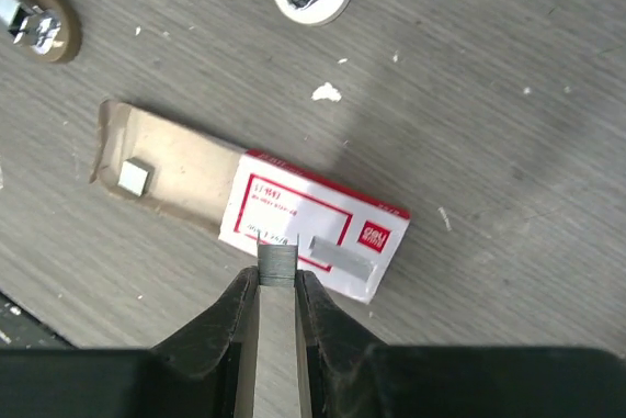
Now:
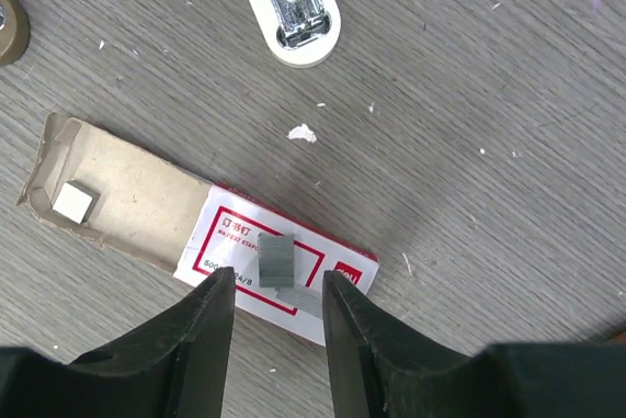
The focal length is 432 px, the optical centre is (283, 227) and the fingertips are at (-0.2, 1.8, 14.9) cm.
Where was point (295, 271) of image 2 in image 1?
[325, 231]
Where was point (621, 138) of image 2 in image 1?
out of view
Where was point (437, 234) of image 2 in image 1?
[477, 186]
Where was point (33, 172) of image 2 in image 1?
[97, 155]
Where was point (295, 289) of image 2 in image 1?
[327, 247]
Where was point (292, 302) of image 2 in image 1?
[325, 260]
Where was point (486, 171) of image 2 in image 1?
[532, 113]
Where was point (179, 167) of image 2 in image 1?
[215, 138]
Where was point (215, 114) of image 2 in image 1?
[242, 83]
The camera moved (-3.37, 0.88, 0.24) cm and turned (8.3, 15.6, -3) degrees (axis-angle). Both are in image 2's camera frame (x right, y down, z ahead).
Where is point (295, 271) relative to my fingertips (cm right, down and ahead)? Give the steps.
Same point in image 1: (325, 231)
Lens distortion: small
Corrected for the turn = (325, 231) rotated by (-8.3, -15.6, 3) degrees = (204, 294)
Shift in x = 204 - 295 = -91 px
Pixels from centre = 204 - 283 = -79 px
Depth = (focal length * move right - pixels from centre * move ahead) / shift = (432 * (-3.37) - (-79) * 0.24) / (-91) = (-1455.84 - (-18.96)) / (-91) = -1436.88 / (-91) = 15.8 cm
Right of the camera = (x - centre x) * depth / focal length = (295 - 283) * 15.8 / 432 = 0.4 cm
Down from the camera = (y - centre y) * depth / focal length = (271 - 227) * 15.8 / 432 = 1.6 cm
Offset = (right, down, depth) - fingertips = (0.4, 1.6, 15.8) - (-0.2, 1.8, 14.9) = (0.6, -0.2, 0.9) cm
Would the fingertips close on that exact spot? maybe
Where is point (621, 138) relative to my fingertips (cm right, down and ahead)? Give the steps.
Same point in image 1: out of view, so can't triangulate
Depth by eye ≈ 15.7 cm
Right of the camera = (x - centre x) * depth / focal length = (621 - 283) * 15.7 / 432 = 12.3 cm
Down from the camera = (y - centre y) * depth / focal length = (138 - 227) * 15.7 / 432 = -3.2 cm
Offset = (right, down, depth) - fingertips = (12.3, -3.2, 15.7) - (-0.2, 1.8, 14.9) = (12.5, -5.0, 0.8) cm
Would the fingertips close on that exact spot? no
